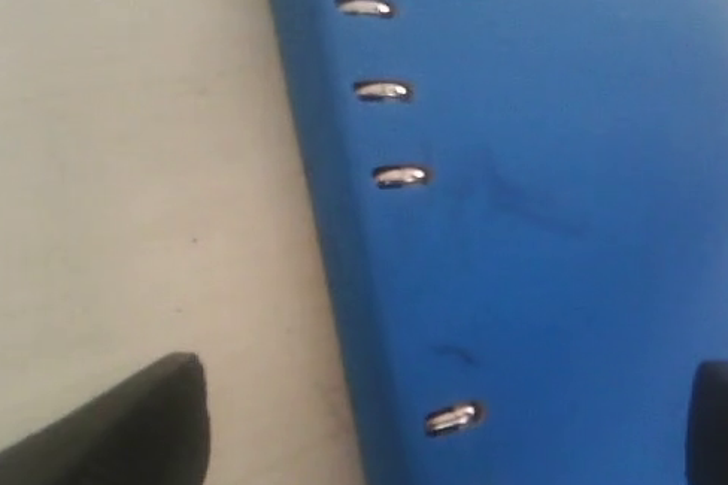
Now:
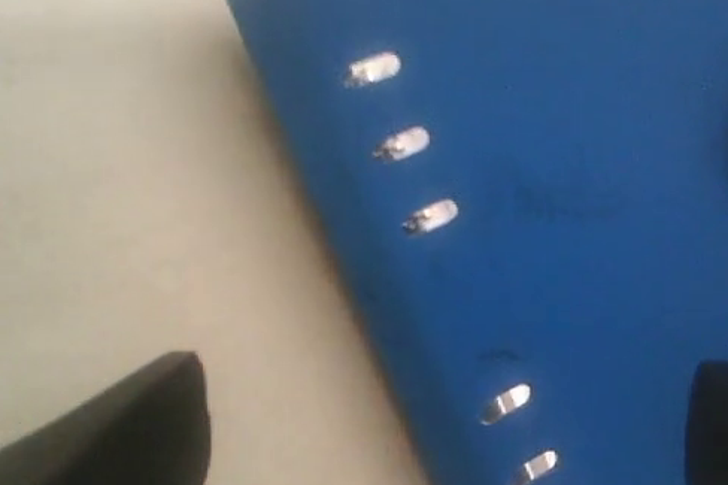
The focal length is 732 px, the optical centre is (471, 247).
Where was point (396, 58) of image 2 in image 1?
moved
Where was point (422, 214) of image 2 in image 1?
moved
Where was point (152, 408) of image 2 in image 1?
on the gripper
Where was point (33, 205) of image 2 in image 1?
[240, 200]
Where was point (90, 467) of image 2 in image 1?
on the gripper
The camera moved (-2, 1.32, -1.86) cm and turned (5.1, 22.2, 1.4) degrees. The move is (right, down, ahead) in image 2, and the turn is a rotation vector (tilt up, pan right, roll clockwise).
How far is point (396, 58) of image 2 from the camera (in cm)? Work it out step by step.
In image 1: it moved, so can't triangulate
Depth by eye ≈ 14.7 cm
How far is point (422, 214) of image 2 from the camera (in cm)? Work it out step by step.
In image 1: it moved, so can't triangulate
Depth by eye ≈ 15.0 cm
